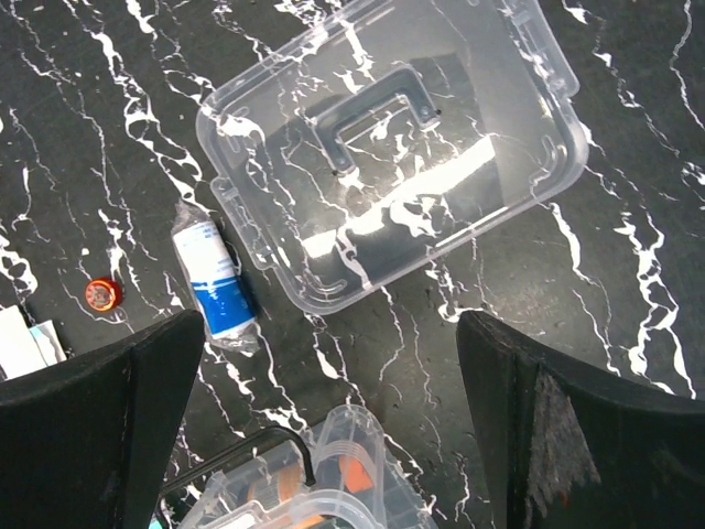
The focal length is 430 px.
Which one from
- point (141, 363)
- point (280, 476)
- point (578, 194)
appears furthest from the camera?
point (280, 476)

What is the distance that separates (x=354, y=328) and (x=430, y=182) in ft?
0.395

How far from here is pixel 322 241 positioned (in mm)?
319

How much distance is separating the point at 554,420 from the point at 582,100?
10.88 inches

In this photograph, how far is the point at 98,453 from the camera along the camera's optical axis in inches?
3.32

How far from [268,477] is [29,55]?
367 millimetres

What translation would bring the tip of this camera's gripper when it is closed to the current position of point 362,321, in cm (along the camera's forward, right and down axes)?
(17.5, 1.5, 2.2)

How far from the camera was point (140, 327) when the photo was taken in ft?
1.123

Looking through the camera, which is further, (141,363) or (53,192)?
(53,192)

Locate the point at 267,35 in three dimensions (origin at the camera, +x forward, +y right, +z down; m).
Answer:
(0.303, -0.061, -0.164)

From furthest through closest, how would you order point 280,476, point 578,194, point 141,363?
point 280,476 → point 578,194 → point 141,363

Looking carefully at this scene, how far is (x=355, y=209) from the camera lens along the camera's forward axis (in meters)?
0.314

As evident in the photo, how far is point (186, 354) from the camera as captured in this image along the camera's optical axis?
0.131m

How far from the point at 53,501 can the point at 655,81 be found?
0.366 m

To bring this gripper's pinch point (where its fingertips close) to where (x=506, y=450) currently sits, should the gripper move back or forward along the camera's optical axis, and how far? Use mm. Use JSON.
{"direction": "back", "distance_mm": 43}

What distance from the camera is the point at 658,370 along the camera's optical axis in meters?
0.308

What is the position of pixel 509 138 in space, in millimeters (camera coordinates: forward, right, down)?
(296, 107, -89)

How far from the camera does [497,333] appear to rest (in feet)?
0.385

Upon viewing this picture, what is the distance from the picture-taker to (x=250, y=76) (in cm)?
30.8

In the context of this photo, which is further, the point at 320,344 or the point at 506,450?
the point at 320,344

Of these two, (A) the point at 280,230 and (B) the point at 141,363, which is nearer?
(B) the point at 141,363

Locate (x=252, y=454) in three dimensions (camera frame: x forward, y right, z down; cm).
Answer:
(34.7, -8.1, 14.9)

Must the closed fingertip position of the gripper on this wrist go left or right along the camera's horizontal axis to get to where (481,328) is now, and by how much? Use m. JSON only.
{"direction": "right", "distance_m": 0.045}

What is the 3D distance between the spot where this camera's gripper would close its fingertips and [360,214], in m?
0.174

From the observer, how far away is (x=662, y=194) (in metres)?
0.292

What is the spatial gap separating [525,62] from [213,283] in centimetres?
26.0
